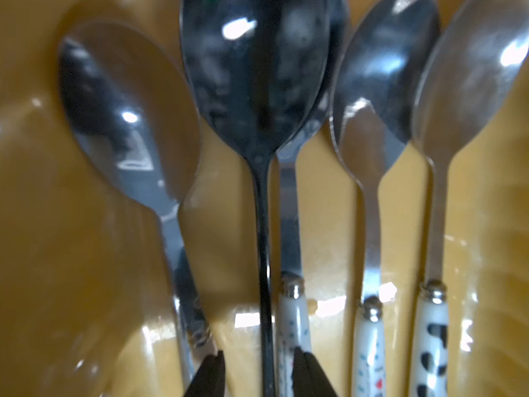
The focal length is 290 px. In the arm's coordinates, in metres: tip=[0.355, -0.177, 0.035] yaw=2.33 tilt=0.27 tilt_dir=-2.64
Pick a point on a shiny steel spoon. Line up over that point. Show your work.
Shiny steel spoon: pixel (129, 106)
Where the gripper would land: (251, 333)
Offset right in the picture ≈ -0.032 m
Offset up in the picture ≈ 0.078 m
Picture right, in the arm's axes = (cos(yaw), sin(yaw)) = (cos(2.33), sin(2.33)) = (-0.688, 0.725)
Picture up, in the arm's axes = (-sin(yaw), cos(yaw)) = (-0.725, -0.688)
Move = offset right · picture right + offset up · picture up = -0.032 · (-0.688, 0.725) + 0.078 · (-0.725, -0.688) = (-0.035, -0.077) m
Target = tip + move = (0.355, -0.177) + (-0.035, -0.077) = (0.320, -0.254) m
Distance to move = √((-0.035)² + (-0.077)²) = 0.085 m
Lined up to begin with (within 0.02 m)? 0.085 ≥ 0.02, so no
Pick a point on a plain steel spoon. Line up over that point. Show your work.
Plain steel spoon: pixel (480, 51)
Where the gripper would land: (251, 333)
Offset right in the picture ≈ 0.064 m
Offset up in the picture ≈ 0.091 m
Picture right, in the arm's axes = (cos(yaw), sin(yaw)) = (cos(2.33), sin(2.33)) = (-0.688, 0.725)
Picture up, in the arm's axes = (-sin(yaw), cos(yaw)) = (-0.725, -0.688)
Move = offset right · picture right + offset up · picture up = 0.064 · (-0.688, 0.725) + 0.091 · (-0.725, -0.688) = (-0.110, -0.016) m
Target = tip + move = (0.355, -0.177) + (-0.110, -0.016) = (0.245, -0.193) m
Distance to move = √((-0.110)² + (-0.016)²) = 0.111 m
Lined up to begin with (within 0.02 m)? 0.111 ≥ 0.02, so no
